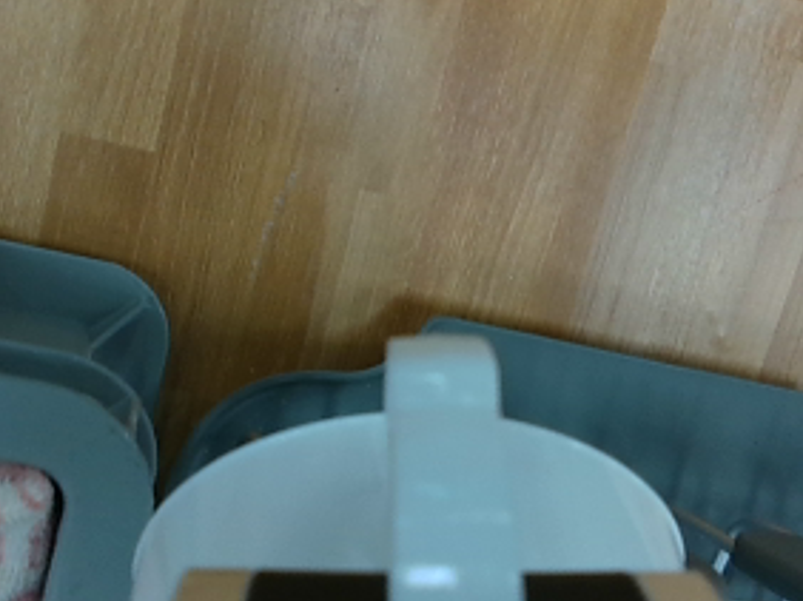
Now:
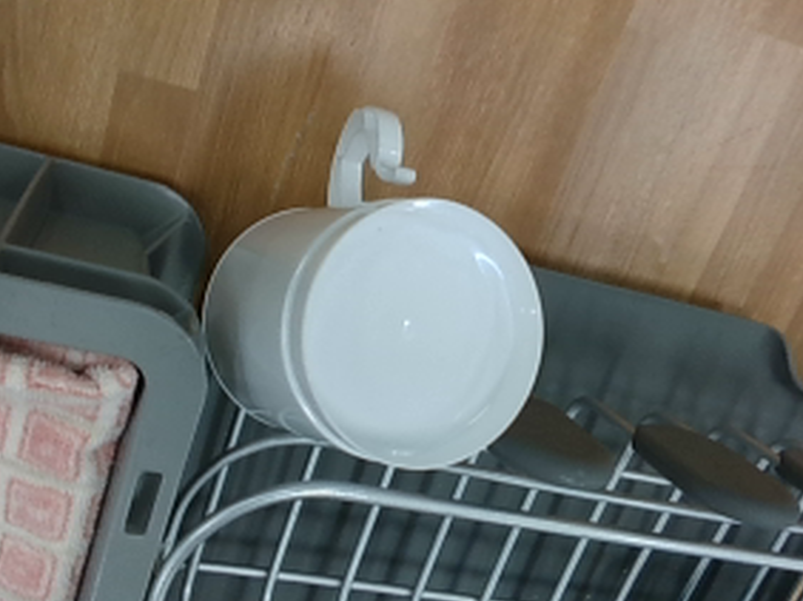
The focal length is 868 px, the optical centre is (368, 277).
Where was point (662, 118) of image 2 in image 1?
[702, 164]
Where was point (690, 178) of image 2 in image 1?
[742, 233]
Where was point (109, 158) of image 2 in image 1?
[51, 237]
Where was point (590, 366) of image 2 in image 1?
[650, 466]
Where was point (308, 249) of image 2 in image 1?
moved
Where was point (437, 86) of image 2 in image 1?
[438, 137]
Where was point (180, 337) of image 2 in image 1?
[112, 430]
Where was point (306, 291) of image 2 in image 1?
moved
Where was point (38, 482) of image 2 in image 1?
out of view
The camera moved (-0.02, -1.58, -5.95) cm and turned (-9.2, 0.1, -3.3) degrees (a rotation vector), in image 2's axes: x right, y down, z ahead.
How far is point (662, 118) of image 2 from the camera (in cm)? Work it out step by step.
In image 1: (702, 164)
Lens distortion: small
Corrected for the turn = (702, 164) rotated by (9.2, -0.1, 3.3) degrees = (721, 39)
Parallax in y = 39 − 118 = -79 px
Pixels from centre = 39 − 277 = -238 px
Depth = (focal length × move down − pixels from centre × move ahead) / parallax = (868 × (-1.58) − (-238) × (-5.95)) / (-79) = (-1371.44 − 1416.1) / (-79) = -2787.54 / (-79) = 35.3 cm
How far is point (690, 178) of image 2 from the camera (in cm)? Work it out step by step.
In image 1: (742, 233)
Lens distortion: small
Corrected for the turn = (742, 233) rotated by (9.2, -0.1, 3.3) degrees = (753, 113)
Parallax in y = 113 − 178 = -65 px
Pixels from centre = 113 − 277 = -164 px
Depth = (focal length × move down − pixels from centre × move ahead) / parallax = (868 × (-1.58) − (-164) × (-5.95)) / (-65) = (-1371.44 − 975.8) / (-65) = -2347.24 / (-65) = 36.1 cm
